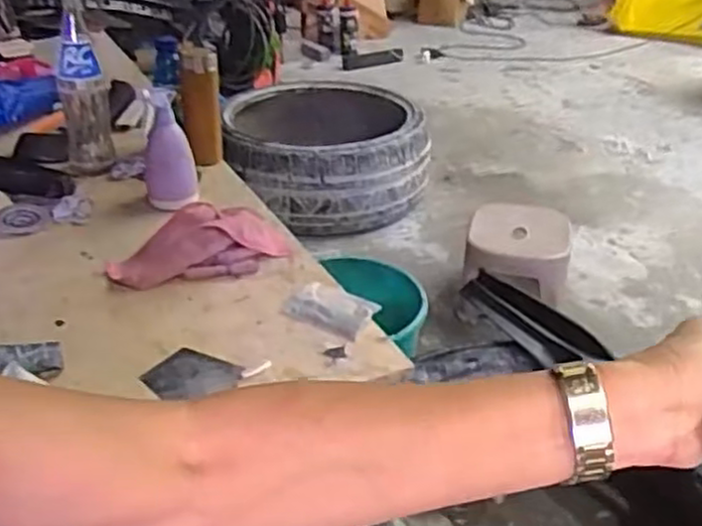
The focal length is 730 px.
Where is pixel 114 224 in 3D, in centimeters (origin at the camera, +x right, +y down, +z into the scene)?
(-37.5, -6.1, 115.5)

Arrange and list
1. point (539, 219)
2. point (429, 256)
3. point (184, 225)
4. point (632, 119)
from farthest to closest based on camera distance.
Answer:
point (632, 119)
point (429, 256)
point (539, 219)
point (184, 225)

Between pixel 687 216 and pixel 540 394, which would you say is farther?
pixel 687 216

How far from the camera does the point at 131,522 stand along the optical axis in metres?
0.340

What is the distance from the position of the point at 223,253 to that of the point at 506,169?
1470mm

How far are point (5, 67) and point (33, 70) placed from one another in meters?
0.064

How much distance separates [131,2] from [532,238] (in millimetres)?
1686

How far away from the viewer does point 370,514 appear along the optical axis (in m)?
0.368

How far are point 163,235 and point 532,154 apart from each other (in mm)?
1654

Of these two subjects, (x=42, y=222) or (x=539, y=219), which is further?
(x=539, y=219)

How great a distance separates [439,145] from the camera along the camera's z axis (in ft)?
8.357

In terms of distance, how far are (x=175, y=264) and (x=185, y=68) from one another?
454 millimetres

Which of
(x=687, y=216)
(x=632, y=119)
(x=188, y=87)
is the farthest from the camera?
(x=632, y=119)

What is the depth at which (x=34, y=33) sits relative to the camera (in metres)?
1.994

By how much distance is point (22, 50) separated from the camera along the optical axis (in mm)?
1756

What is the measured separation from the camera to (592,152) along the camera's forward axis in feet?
7.865

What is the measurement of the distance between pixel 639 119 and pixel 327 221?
1464 mm

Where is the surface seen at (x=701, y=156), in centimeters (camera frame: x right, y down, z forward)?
(116.0, -35.3, 240.9)

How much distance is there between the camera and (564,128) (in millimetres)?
2576

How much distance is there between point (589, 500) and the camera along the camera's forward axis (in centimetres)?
116.7

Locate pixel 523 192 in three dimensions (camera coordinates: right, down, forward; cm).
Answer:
(52.3, -21.5, 220.5)

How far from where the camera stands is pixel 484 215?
5.419 ft

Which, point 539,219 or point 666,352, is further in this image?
point 539,219
